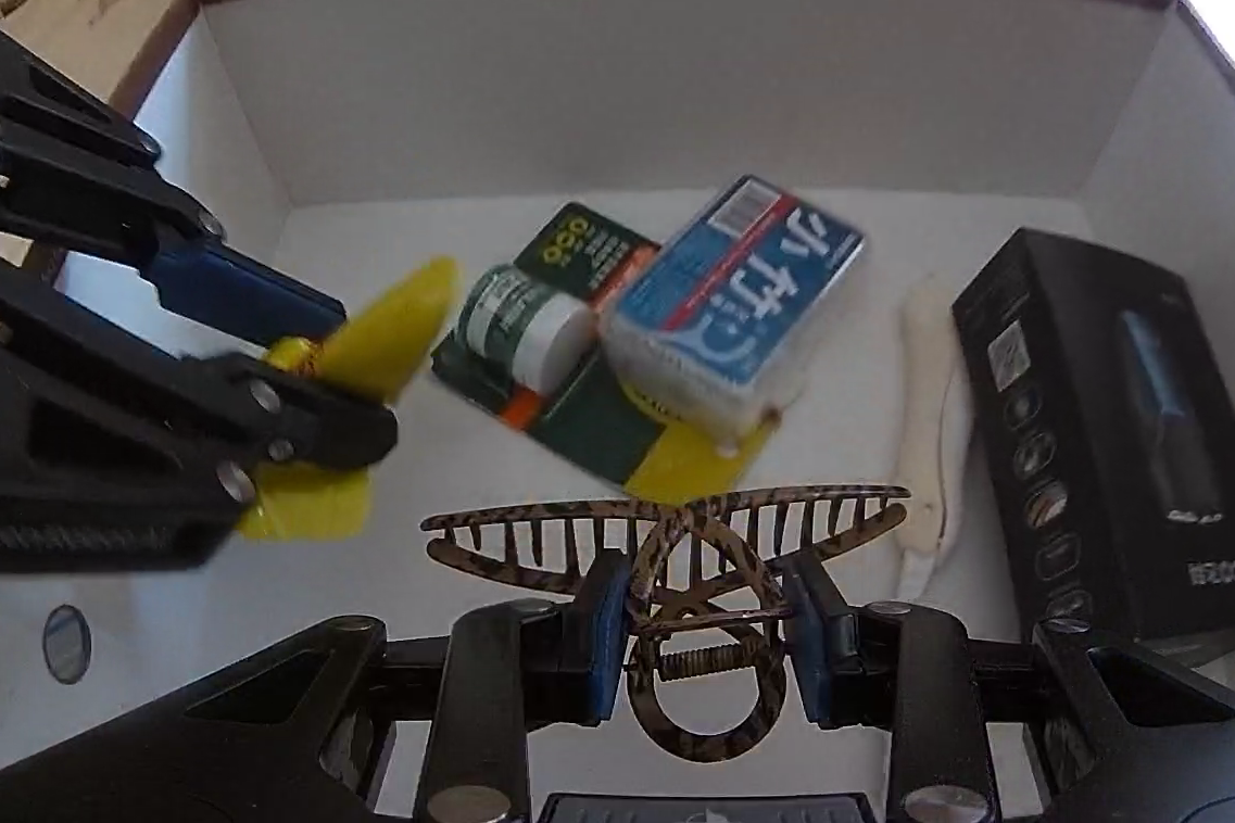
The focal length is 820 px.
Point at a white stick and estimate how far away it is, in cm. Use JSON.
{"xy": [924, 407], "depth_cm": 24.5}
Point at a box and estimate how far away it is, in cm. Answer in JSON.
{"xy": [665, 83], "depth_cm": 26.0}
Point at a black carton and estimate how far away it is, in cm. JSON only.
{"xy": [1120, 429], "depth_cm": 19.0}
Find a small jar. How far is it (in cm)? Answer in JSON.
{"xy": [534, 332], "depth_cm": 23.8}
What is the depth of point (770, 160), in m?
0.29
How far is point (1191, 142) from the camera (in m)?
0.23
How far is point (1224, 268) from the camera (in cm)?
21.7
